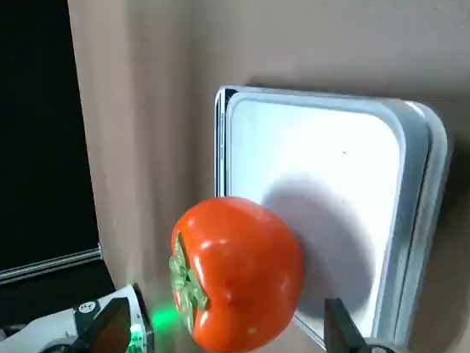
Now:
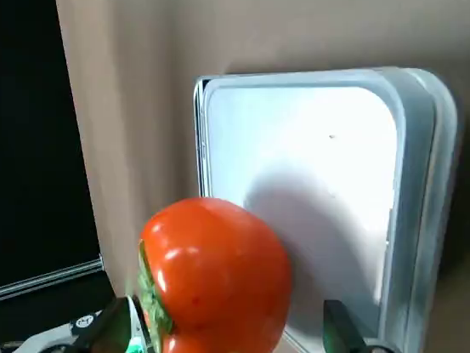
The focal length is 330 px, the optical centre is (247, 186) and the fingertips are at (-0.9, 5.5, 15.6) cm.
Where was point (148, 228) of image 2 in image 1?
[184, 221]
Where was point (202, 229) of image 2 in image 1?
[232, 224]
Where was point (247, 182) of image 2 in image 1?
[266, 184]
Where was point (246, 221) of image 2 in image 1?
[268, 219]
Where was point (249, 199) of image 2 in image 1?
[267, 199]
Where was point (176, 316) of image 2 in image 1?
[210, 295]
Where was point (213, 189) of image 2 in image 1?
[232, 187]
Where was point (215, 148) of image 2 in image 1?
[236, 151]
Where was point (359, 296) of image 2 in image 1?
[359, 283]
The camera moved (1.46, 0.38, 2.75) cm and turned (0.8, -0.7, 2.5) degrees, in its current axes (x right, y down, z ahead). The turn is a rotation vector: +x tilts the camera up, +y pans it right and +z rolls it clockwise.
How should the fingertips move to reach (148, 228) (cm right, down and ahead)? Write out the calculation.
Match in image 1: (184, 221)
Lens distortion: small
With the camera's turn undone = (184, 221) rotated by (-0.8, 0.7, -2.5) degrees = (190, 228)
Disparity in x = 190 - 148 = 42 px
Pixels from centre = 190 - 247 = -57 px
Depth = (focal length * move right - pixels from centre * move ahead) / disparity = (330 * 1.46 - (-57) * 2.75) / 42 = (481.8 - (-156.75)) / 42 = 638.55 / 42 = 15.2 cm
Right of the camera = (x - centre x) * depth / focal length = (148 - 247) * 15.2 / 330 = -4.6 cm
Down from the camera = (y - centre y) * depth / focal length = (228 - 186) * 15.2 / 330 = 1.9 cm
From the fingertips = (right, down, depth) - fingertips = (-4.6, 1.9, 15.2) - (-0.9, 5.5, 15.6) = (-3.7, -3.6, -0.4) cm
Between the fingers? no
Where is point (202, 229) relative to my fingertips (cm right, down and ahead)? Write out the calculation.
Match in image 1: (232, 224)
Lens distortion: small
With the camera's turn undone = (232, 224) rotated by (-0.8, 0.7, -2.5) degrees = (238, 229)
Disparity in x = 238 - 202 = 36 px
Pixels from centre = 238 - 247 = -9 px
Depth = (focal length * move right - pixels from centre * move ahead) / disparity = (330 * 1.46 - (-9) * 2.75) / 36 = (481.8 - (-24.75)) / 36 = 506.55 / 36 = 14.1 cm
Right of the camera = (x - centre x) * depth / focal length = (202 - 247) * 14.1 / 330 = -1.9 cm
Down from the camera = (y - centre y) * depth / focal length = (229 - 186) * 14.1 / 330 = 1.8 cm
From the fingertips = (right, down, depth) - fingertips = (-1.9, 1.8, 14.1) - (-0.9, 5.5, 15.6) = (-1.0, -3.7, -1.5) cm
Between the fingers? no
